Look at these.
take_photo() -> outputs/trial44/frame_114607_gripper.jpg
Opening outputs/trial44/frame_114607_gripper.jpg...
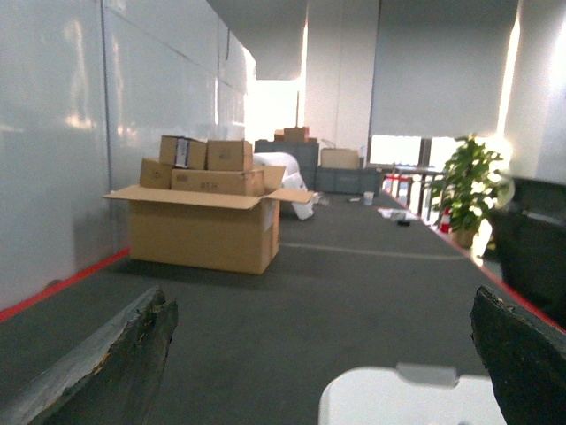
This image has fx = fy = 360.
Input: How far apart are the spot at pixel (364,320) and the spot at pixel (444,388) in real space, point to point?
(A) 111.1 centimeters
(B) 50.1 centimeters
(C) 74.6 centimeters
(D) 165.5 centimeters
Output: (B)
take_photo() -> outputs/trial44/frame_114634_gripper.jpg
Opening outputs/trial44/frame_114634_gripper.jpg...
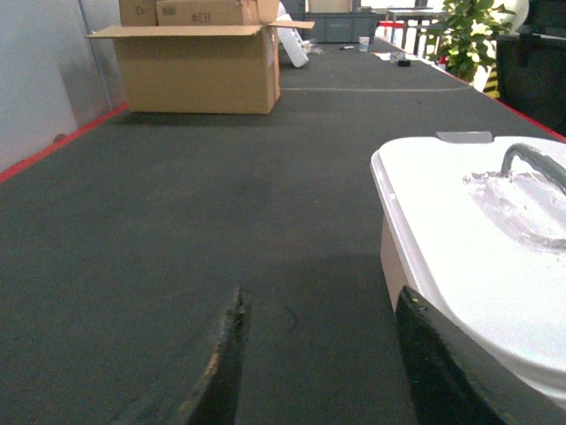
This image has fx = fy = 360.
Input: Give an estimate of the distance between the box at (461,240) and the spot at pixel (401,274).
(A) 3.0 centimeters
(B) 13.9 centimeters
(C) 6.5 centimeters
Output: (C)
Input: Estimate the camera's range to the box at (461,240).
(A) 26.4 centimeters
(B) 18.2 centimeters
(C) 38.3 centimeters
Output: (A)
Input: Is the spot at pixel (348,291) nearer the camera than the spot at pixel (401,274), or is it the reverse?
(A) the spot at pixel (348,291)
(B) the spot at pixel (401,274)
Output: (B)
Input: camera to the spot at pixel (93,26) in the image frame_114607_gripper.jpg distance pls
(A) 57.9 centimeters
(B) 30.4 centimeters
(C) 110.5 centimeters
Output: (C)
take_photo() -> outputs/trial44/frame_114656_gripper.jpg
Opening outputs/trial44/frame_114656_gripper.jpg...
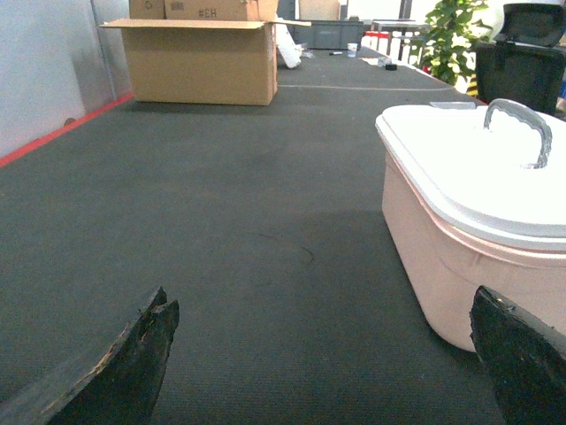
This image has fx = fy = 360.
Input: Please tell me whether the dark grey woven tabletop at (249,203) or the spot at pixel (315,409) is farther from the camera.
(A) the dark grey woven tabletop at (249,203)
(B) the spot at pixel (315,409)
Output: (A)
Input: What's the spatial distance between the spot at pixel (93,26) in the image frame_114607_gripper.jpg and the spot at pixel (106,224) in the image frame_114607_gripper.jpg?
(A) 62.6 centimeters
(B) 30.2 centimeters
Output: (A)
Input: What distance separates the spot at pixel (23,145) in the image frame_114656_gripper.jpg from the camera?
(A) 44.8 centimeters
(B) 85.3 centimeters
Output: (B)
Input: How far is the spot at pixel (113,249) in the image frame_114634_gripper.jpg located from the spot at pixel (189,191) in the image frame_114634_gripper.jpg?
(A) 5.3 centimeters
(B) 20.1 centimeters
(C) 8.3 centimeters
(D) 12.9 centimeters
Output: (B)
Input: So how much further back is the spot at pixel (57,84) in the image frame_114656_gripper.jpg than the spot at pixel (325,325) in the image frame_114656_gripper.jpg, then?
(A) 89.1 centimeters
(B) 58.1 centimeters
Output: (B)
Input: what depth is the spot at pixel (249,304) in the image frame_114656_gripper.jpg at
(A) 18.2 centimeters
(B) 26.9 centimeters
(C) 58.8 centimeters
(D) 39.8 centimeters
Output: (D)
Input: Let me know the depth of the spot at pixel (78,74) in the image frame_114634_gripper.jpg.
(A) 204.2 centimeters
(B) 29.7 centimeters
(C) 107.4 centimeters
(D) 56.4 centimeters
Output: (C)
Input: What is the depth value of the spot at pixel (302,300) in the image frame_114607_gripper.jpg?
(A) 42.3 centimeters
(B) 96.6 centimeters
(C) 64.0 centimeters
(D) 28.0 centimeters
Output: (B)
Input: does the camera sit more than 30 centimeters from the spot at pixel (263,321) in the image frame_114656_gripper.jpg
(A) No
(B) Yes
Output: (B)
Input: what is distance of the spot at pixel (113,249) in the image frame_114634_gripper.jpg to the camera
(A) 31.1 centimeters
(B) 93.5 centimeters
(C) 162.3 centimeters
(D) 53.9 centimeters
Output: (D)
